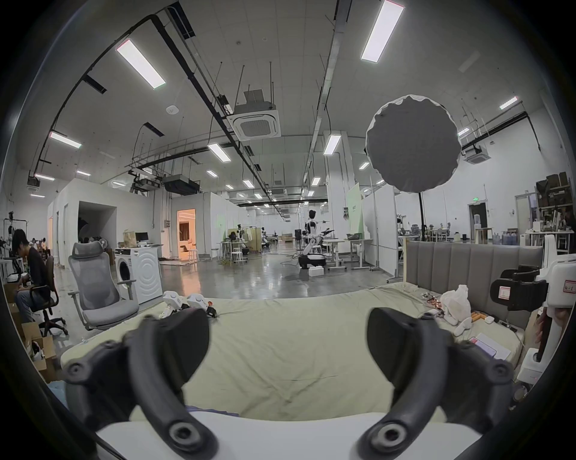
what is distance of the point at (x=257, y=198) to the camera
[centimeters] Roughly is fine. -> 795 cm
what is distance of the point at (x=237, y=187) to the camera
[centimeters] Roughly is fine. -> 796 cm
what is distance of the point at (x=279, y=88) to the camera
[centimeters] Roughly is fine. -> 389 cm
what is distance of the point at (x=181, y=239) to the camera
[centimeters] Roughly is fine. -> 686 cm
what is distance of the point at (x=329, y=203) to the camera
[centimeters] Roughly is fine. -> 623 cm
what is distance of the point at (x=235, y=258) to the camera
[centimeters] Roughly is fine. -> 590 cm
